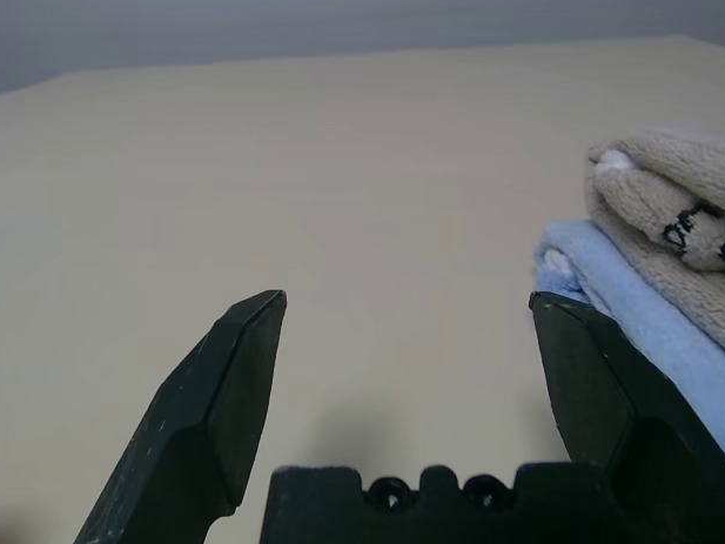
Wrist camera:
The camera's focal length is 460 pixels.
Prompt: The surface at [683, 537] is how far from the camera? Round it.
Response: approx. 3 in

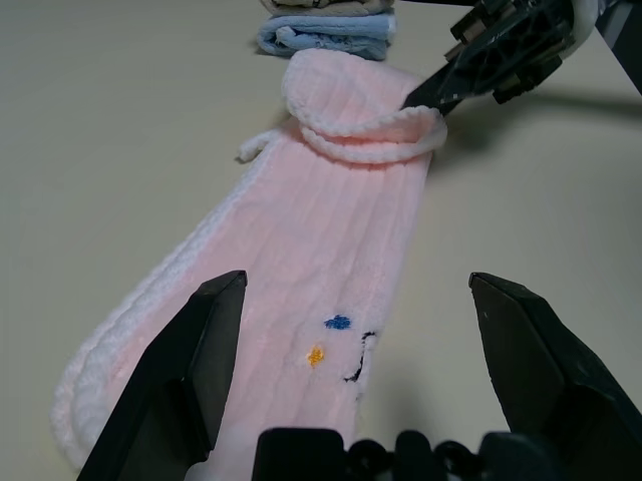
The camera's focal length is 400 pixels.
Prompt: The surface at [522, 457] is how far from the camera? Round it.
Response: approx. 2 in

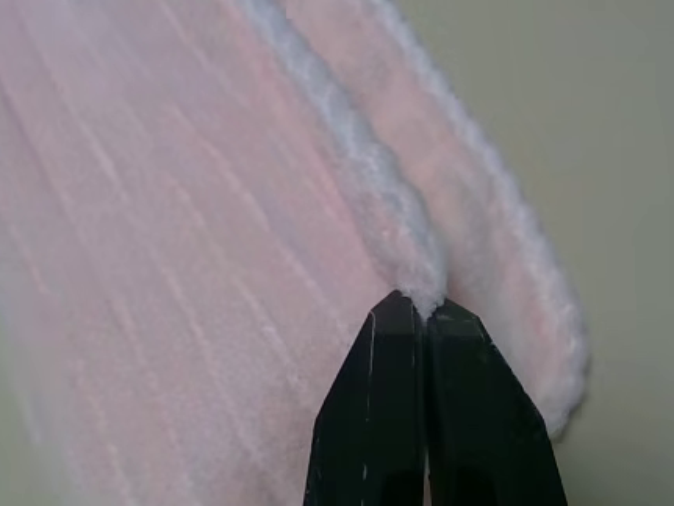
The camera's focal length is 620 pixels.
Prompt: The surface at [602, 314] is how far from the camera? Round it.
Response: approx. 7 in

